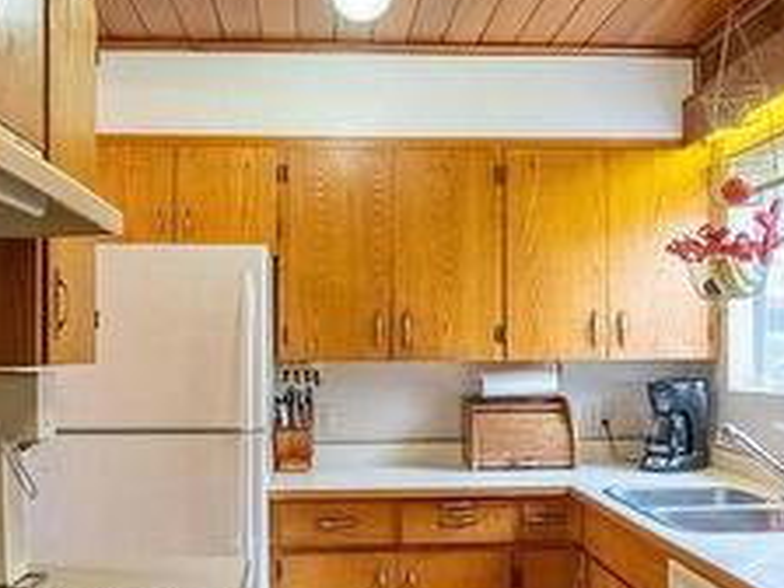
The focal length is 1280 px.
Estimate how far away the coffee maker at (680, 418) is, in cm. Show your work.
Opposite edges: (676, 376), (676, 471)
Physical span ≈ 31.7 cm
Apparent span = 471 - 376 = 95 px
Distance from the camera = focal length · physical span / apparent span = 1280 · 31.7 / 95 = 427.1 cm
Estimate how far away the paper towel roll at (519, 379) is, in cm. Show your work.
Opposite edges: (477, 383), (561, 378)
Physical span ≈ 29.7 cm
Apparent span = √((561 - 477)² + (383 - 378)²) = 84 px
Distance from the camera = focal length · physical span / apparent span = 1280 · 29.7 / 84 = 452.6 cm
